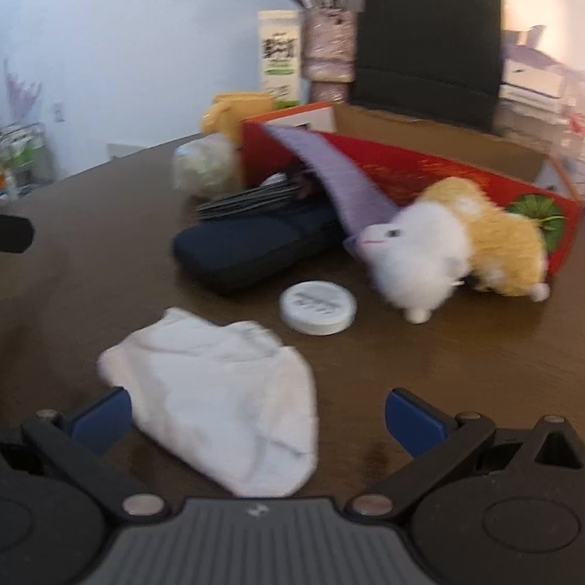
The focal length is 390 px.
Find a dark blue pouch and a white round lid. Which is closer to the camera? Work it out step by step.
Dark blue pouch: pixel (248, 248), depth ≈ 24.4 cm
White round lid: pixel (318, 309), depth ≈ 22.0 cm
Comparison: 22.0 < 24.4
Closer to the camera: white round lid
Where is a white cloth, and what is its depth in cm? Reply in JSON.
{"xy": [227, 403], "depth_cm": 16.4}
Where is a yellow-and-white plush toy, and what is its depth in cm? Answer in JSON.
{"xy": [457, 240], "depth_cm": 21.3}
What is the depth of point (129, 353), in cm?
19.2
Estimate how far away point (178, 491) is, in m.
0.14
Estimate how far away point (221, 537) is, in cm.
4.9
